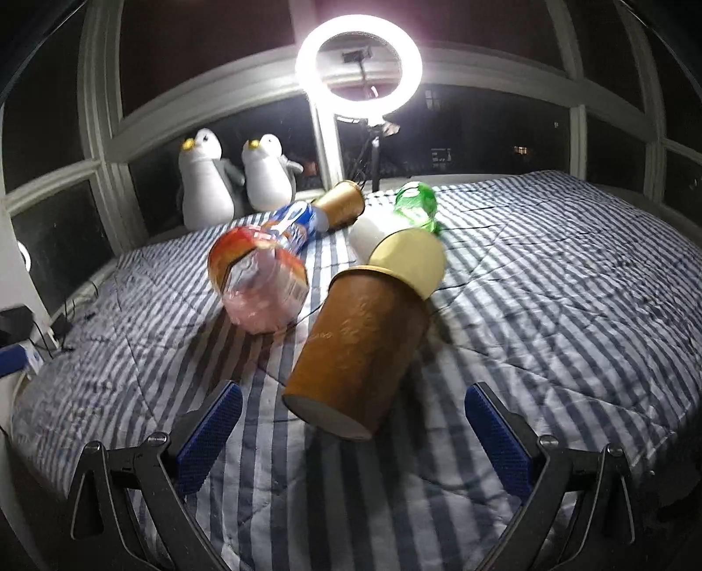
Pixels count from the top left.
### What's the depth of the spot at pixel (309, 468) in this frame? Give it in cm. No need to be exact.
13

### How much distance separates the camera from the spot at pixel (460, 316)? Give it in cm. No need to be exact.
22

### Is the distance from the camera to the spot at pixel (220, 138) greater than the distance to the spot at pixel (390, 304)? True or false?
True

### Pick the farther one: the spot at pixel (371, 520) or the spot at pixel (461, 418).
spot at pixel (461, 418)

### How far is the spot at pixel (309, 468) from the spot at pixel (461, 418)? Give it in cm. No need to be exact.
9

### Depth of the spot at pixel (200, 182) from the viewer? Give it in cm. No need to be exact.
54

